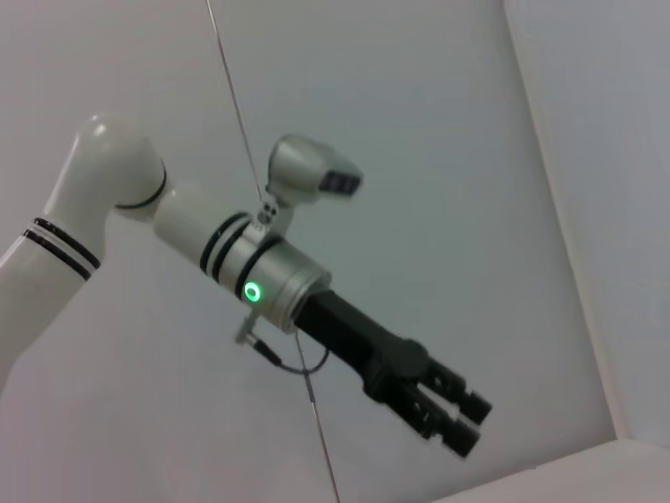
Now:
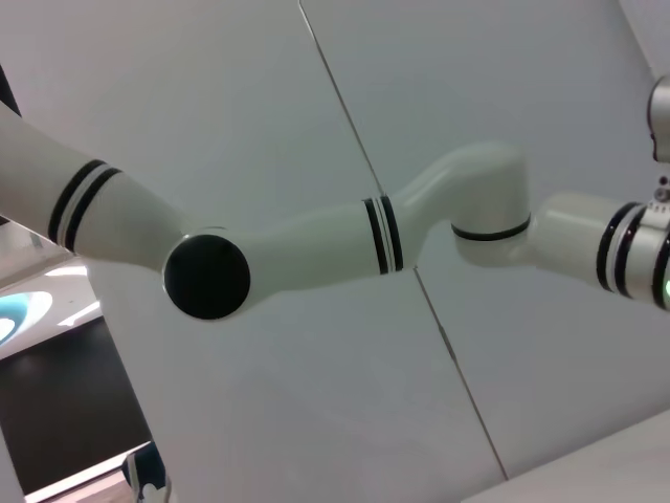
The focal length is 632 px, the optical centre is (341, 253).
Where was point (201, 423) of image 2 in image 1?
[29, 442]
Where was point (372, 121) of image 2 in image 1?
[267, 147]
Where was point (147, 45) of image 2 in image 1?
[35, 23]
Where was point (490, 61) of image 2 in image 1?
[393, 111]
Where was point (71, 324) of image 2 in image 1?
out of view
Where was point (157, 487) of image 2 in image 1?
out of view
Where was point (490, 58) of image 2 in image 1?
[393, 108]
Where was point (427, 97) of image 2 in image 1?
[327, 135]
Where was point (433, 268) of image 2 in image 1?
hidden
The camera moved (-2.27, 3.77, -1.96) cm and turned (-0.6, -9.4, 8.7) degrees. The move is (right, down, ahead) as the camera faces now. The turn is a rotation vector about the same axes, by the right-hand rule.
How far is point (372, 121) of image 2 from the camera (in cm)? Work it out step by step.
Match in image 1: (267, 147)
Lens distortion: small
Corrected for the turn = (267, 147) rotated by (0.6, 9.4, -8.7) degrees = (355, 146)
Disparity in y = 146 − 121 = 25 px
Pixels from centre = 146 − 253 = -107 px
Depth = (focal length × move down − pixels from centre × move ahead) / disparity = (632 × 3.77 − (-107) × (-1.96)) / 25 = (2382.64 − 209.72) / 25 = 2172.92 / 25 = 86.9 cm
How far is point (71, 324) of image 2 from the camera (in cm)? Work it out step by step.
Match in image 1: out of view, so can't triangulate
Estimated depth ≈ 493.9 cm
